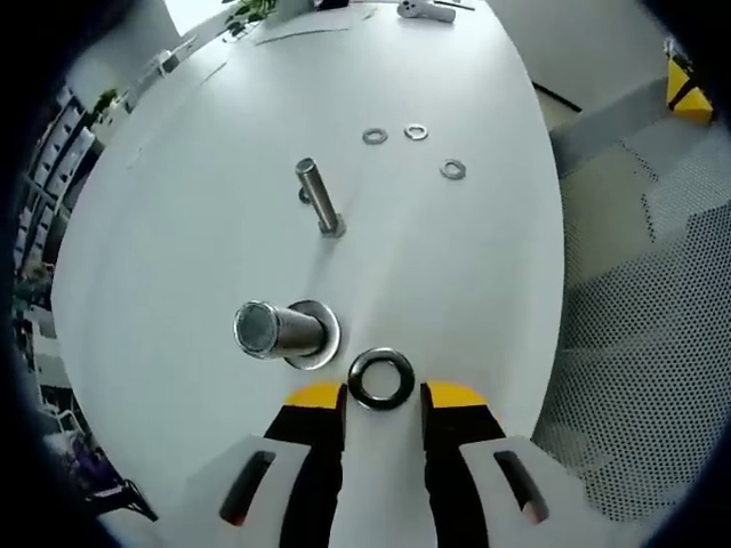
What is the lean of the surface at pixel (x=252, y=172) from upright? around 90 degrees
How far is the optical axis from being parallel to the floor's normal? around 17 degrees
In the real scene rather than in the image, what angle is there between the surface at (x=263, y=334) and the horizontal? around 13 degrees
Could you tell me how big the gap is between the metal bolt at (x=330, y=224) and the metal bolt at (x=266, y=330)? around 0.05 metres
